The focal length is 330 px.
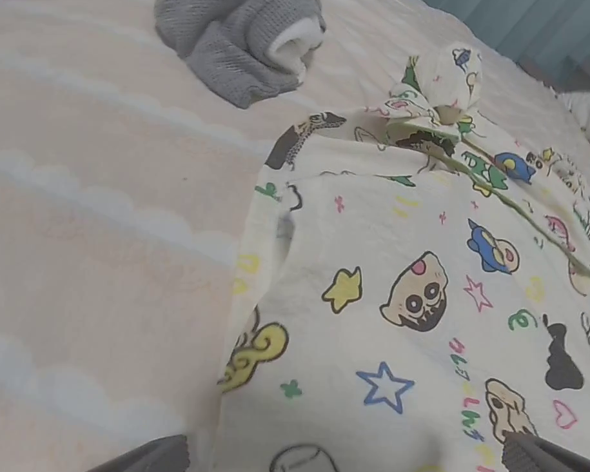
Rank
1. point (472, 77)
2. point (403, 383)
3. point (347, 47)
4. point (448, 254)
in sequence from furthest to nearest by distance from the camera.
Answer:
point (347, 47) → point (472, 77) → point (448, 254) → point (403, 383)

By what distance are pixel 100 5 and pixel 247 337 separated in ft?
1.044

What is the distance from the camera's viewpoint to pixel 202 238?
0.148 meters

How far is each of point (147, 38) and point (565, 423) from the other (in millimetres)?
395

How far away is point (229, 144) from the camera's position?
0.630 feet

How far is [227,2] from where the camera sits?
21.0 centimetres

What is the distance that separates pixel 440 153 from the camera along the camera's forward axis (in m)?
0.238

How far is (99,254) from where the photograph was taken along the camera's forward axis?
0.127m

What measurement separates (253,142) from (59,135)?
0.351ft

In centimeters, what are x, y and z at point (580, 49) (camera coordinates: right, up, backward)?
(130.9, 94.7, -114.7)

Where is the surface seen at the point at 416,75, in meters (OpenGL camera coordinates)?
(0.106, 0.149, -0.279)

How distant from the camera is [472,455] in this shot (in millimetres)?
116

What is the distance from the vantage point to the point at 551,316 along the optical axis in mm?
191

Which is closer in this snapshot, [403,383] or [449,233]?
[403,383]

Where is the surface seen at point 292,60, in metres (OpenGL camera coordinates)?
(-0.004, 0.131, -0.240)

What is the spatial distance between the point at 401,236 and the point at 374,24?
45.6cm

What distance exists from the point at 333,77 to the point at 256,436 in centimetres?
28.4

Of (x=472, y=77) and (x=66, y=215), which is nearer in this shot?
(x=66, y=215)

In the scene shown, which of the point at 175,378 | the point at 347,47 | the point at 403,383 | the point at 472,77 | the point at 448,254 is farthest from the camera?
the point at 347,47

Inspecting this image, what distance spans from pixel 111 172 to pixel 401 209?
0.144 metres

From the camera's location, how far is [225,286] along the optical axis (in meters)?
0.136

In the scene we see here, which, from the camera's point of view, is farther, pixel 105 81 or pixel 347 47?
pixel 347 47

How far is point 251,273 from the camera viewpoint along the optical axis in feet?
0.470
